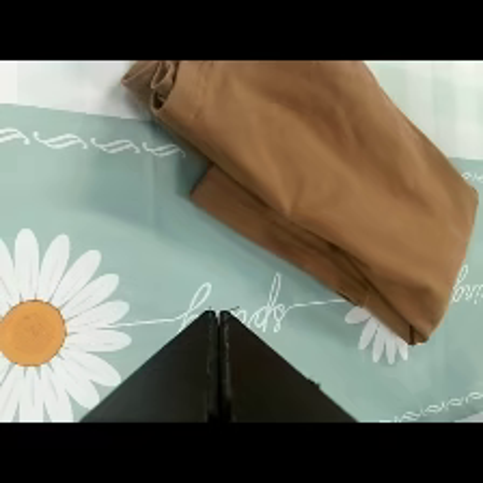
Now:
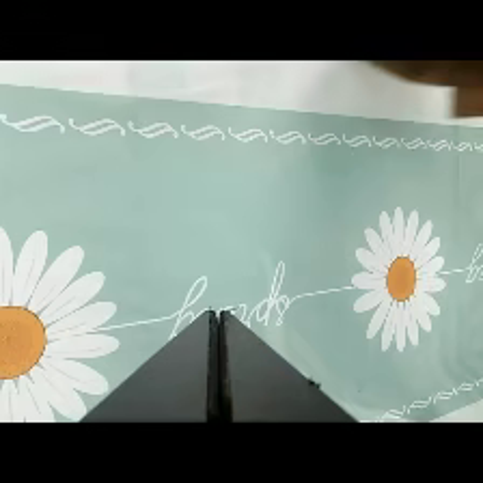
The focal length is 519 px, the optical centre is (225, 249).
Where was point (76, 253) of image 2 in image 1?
[94, 256]
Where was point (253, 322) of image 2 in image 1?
[252, 326]
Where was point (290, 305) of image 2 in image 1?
[286, 313]
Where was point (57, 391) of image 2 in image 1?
[74, 380]
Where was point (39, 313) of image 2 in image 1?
[61, 308]
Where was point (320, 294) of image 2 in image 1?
[314, 305]
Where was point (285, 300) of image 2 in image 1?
[282, 309]
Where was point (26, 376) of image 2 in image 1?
[48, 365]
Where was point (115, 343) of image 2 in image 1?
[127, 340]
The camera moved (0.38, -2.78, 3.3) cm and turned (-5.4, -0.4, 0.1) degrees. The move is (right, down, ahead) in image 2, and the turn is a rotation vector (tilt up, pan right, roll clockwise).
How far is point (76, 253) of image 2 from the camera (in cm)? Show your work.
Match in image 1: (94, 256)
Lens distortion: small
Corrected for the turn = (94, 256) rotated by (5.4, 0.4, -0.1) degrees = (97, 207)
Disparity in y = 207 - 253 = -46 px
Pixels from centre = 207 - 249 = -42 px
Depth = (focal length · move down - pixels from centre · move ahead) / disparity = (519 · (-2.78) - (-42) · 3.3) / (-46) = (-1442.82 - (-138.6)) / (-46) = -1304.22 / (-46) = 28.4 cm
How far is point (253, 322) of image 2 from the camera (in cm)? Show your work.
Match in image 1: (252, 326)
Lens distortion: small
Corrected for the turn = (252, 326) rotated by (5.4, 0.4, -0.1) degrees = (255, 277)
Disparity in y = 277 - 322 = -45 px
Pixels from centre = 277 - 249 = 28 px
Depth = (focal length · move down - pixels from centre · move ahead) / disparity = (519 · (-2.78) - 28 · 3.3) / (-45) = (-1442.82 - 92.4) / (-45) = -1535.22 / (-45) = 34.1 cm
